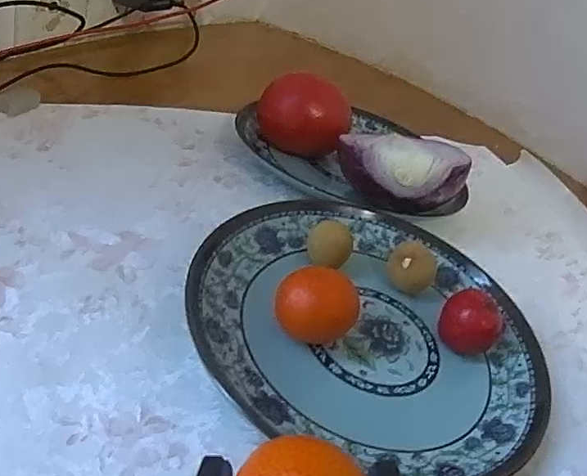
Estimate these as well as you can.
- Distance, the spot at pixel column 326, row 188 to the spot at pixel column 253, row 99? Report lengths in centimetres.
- 17.4 centimetres
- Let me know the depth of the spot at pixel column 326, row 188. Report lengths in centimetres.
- 32.6 centimetres
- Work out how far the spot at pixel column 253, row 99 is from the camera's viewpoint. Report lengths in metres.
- 0.458 metres
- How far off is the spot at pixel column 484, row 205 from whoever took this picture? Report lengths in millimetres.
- 388 millimetres
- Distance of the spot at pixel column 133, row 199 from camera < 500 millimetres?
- yes
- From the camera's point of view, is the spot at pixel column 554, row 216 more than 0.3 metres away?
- yes
